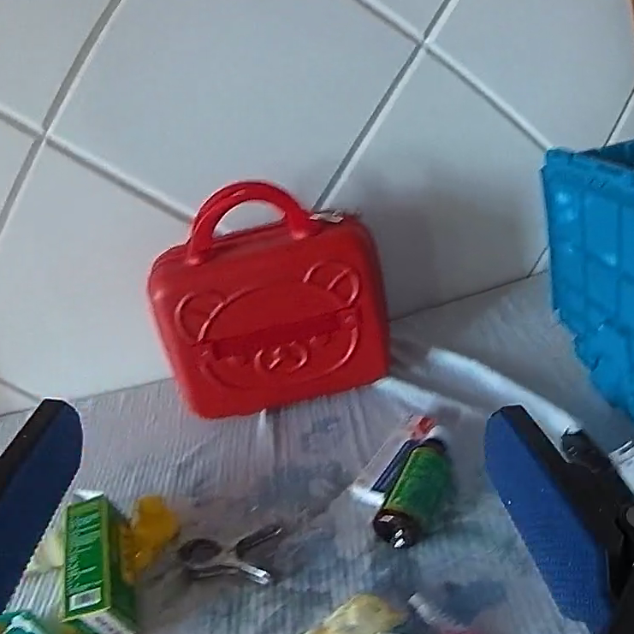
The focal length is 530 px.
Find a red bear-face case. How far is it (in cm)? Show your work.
Pixel: (270, 314)
Opposite edges: (154, 323), (380, 263)
Size in the image = √((380 - 154)² + (323 - 263)²) = 234 px
Actual size ≈ 28.5 cm
Distance from the camera = focal length · actual size / size in the image = 530 · 28.5 / 234 = 64.6 cm
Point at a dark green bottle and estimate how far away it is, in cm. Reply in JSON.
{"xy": [411, 490], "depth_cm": 44.9}
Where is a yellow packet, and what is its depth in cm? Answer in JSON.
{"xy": [353, 618], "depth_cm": 36.0}
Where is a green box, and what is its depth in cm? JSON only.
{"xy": [97, 566], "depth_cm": 40.5}
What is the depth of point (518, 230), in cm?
85.7
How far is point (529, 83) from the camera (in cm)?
77.8
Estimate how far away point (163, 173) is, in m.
0.747
